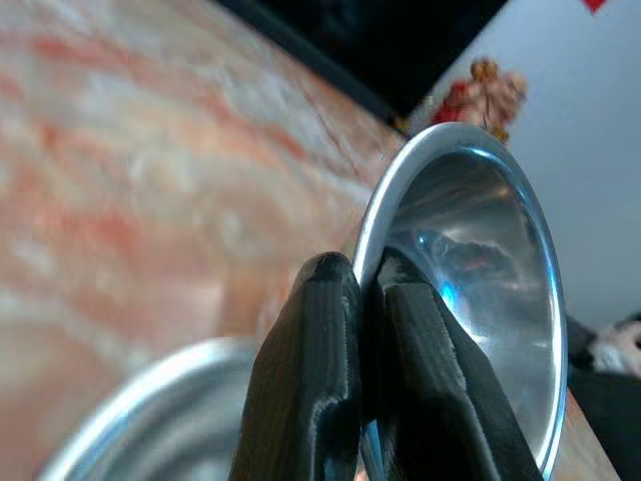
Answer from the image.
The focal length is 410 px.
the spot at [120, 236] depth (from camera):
23.4 centimeters.
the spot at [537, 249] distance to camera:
16.9 centimeters.
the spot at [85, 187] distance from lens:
24.2 centimeters.
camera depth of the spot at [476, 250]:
17.1 centimeters.
